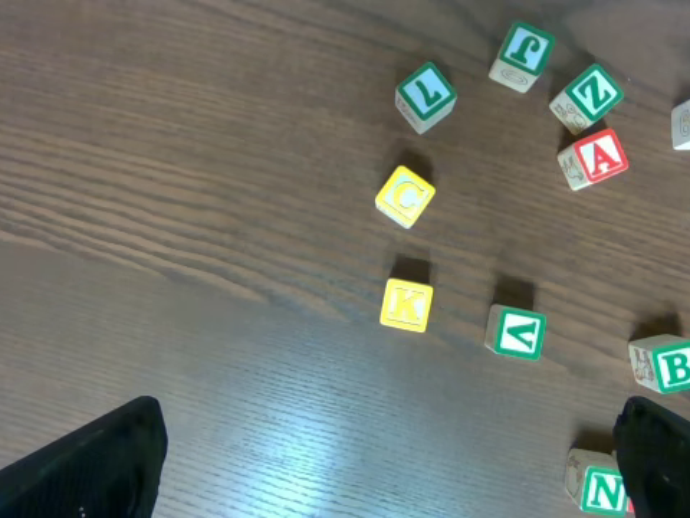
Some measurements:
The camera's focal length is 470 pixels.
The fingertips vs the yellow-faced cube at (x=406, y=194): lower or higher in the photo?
Lower
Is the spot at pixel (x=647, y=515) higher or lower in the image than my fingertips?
Lower
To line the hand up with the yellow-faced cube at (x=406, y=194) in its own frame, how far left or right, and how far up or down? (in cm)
Right by 1.3 cm, down by 2.4 cm
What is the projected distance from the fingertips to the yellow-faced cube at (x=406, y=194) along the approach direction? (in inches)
8.7 in
